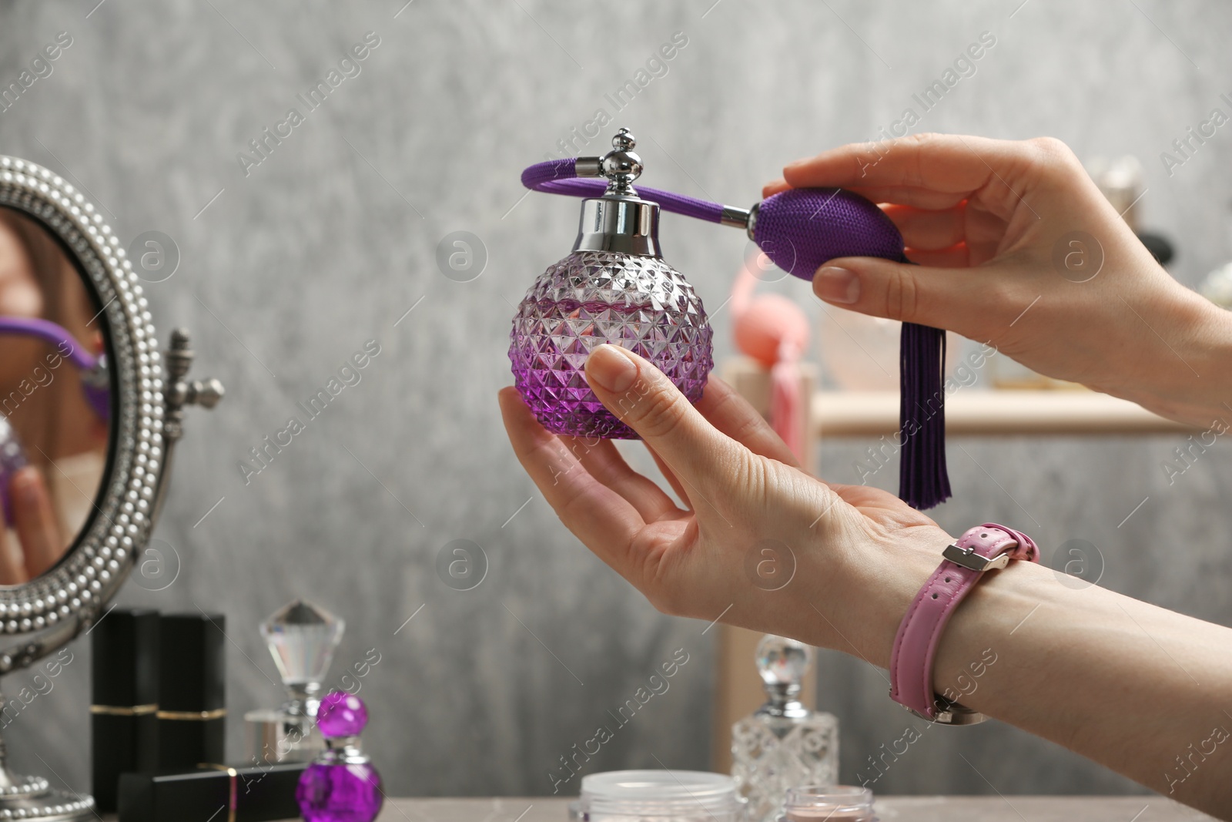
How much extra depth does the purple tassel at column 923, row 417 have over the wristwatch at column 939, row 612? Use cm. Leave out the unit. 9.4
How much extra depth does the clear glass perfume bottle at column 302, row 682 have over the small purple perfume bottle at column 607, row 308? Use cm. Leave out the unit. 12.9
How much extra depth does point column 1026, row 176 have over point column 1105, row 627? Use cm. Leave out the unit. 10.2
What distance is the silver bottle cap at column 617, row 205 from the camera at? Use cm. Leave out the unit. 61.6
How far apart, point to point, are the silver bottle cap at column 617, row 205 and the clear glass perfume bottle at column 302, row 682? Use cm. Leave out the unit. 25.3
